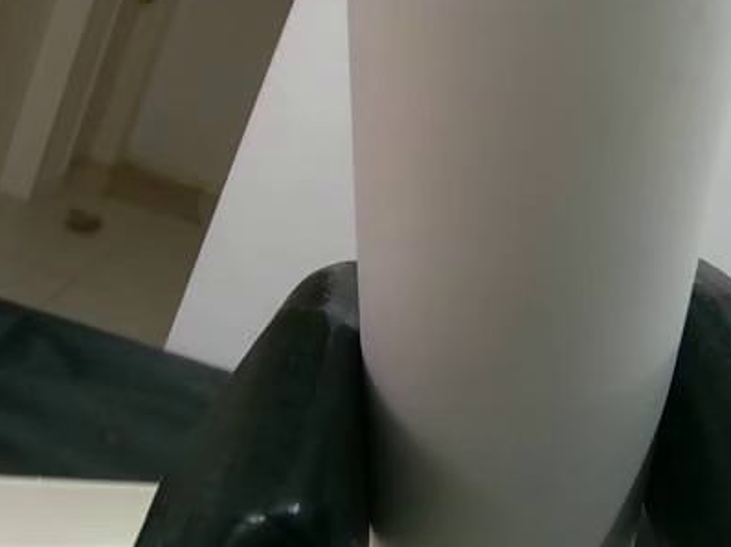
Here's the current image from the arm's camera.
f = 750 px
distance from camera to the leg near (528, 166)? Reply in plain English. The distance from the camera to the leg near (528, 166) is 5.4 cm.
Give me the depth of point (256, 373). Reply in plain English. As far as I can tell, point (256, 373) is 6.8 cm from the camera.
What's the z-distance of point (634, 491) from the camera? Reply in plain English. The camera depth at point (634, 491) is 7.0 cm.
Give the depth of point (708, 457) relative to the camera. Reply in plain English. In camera coordinates, point (708, 457) has a depth of 6.1 cm.
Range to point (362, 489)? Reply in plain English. In camera coordinates, point (362, 489) has a depth of 7.2 cm.
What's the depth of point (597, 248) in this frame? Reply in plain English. As far as I can tell, point (597, 248) is 5.6 cm from the camera.
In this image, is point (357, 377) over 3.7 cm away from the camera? Yes
